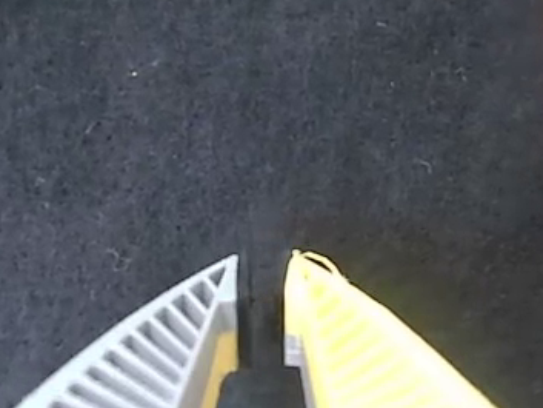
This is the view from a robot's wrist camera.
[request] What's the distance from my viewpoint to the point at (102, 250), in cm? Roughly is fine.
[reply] 14 cm
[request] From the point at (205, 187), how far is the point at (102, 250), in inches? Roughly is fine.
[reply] 1 in
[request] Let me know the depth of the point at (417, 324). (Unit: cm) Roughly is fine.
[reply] 14 cm
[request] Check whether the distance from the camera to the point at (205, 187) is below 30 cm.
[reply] yes
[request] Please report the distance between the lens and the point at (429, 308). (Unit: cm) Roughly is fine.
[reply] 14 cm
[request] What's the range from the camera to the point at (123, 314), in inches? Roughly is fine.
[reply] 5 in
